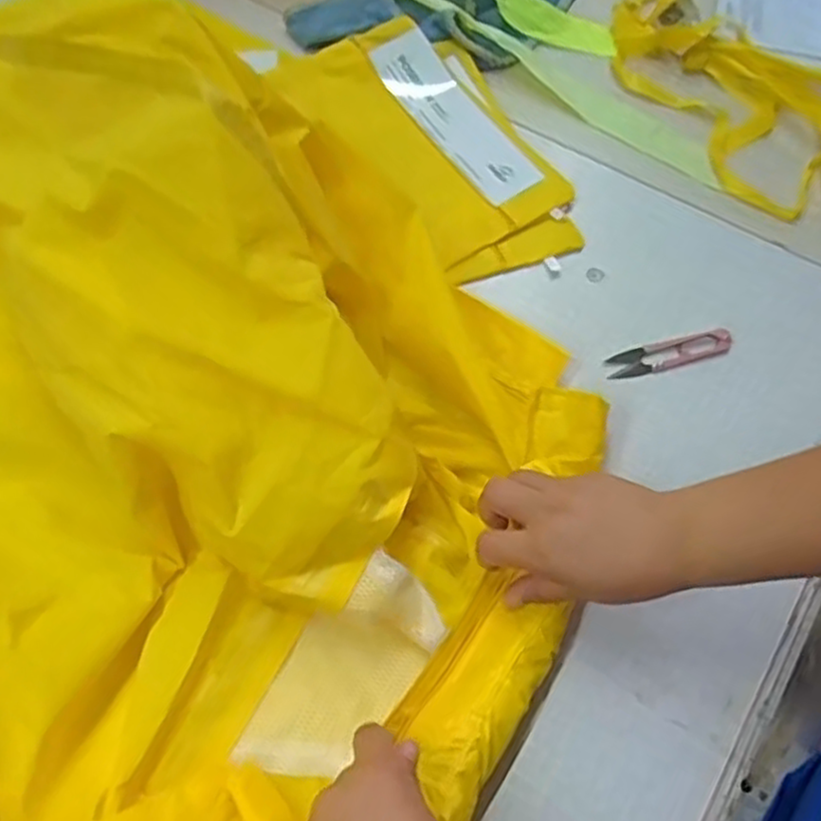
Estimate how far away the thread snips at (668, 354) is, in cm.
60.4
